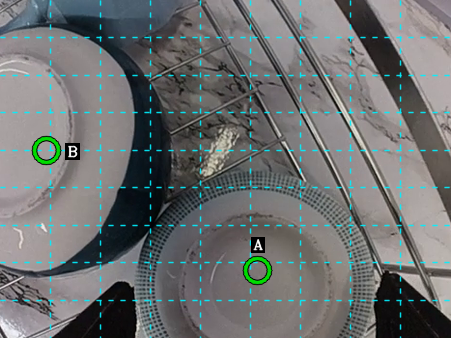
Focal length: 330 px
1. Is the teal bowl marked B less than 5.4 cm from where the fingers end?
no
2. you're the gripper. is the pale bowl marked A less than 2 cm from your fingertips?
yes
